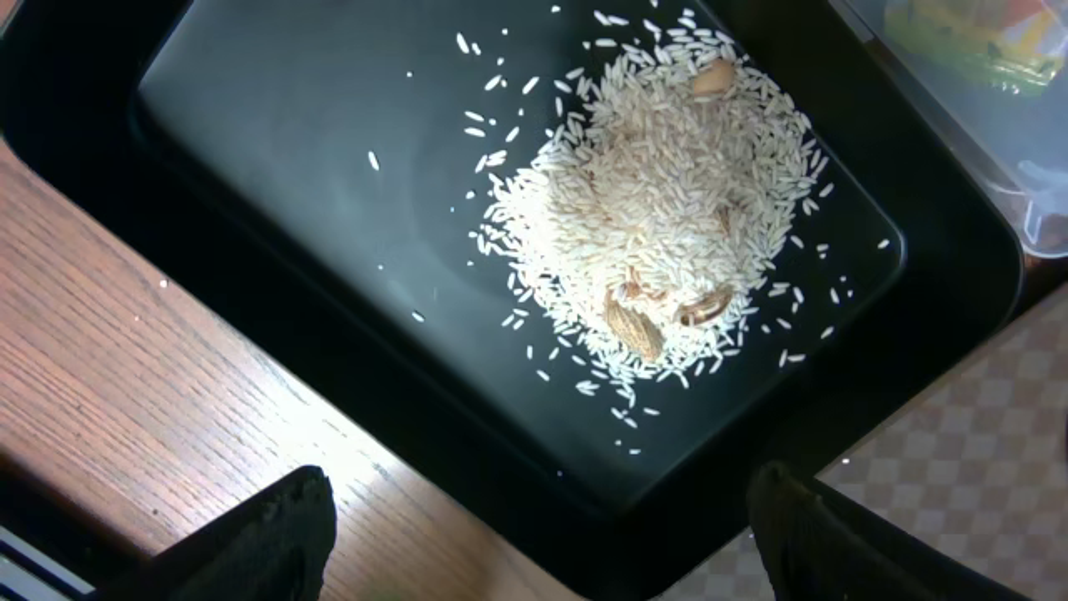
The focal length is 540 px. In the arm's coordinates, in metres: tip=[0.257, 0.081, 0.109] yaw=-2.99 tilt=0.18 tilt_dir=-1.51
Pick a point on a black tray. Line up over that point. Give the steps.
Black tray: at (272, 239)
Going straight down, the gripper lands at: (531, 306)
Offset right in the image ~ -0.096 m
Offset up in the image ~ 0.025 m
Image right, in the arm's axes = (cos(yaw), sin(yaw)) = (cos(-2.99), sin(-2.99)) = (-0.989, -0.151)
Image up, in the arm's axes = (-sin(yaw), cos(yaw)) = (0.151, -0.989)
Move = offset right * image right + offset up * image up = -0.096 * (-0.989, -0.151) + 0.025 * (0.151, -0.989) = (0.099, -0.010) m
Goal = tip + move = (0.257, 0.081) + (0.099, -0.010) = (0.356, 0.071) m
Distance to move = sqrt(0.099**2 + (-0.010)**2) = 0.100 m
Lined up already (within 0.02 m)? 0.100 >= 0.02, so no
